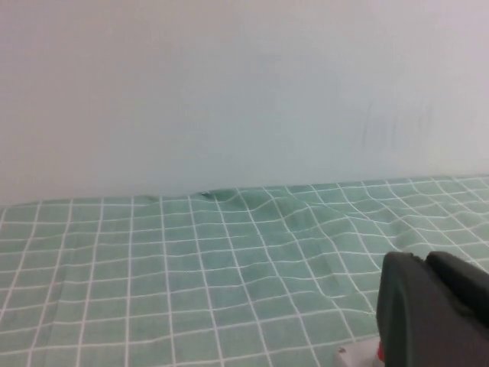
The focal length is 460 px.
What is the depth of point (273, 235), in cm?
69.4
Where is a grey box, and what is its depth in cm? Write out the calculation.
Pixel: (348, 355)
Edge pixels: (338, 352), (377, 352)
Apparent span = 377 − 338 = 39 px
Real span ≈ 3.3 cm
Depth = focal length × real span ÷ apparent span = 460 × 3.3 ÷ 39 = 38.9 cm
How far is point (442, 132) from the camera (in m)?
0.866
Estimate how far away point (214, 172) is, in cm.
81.3
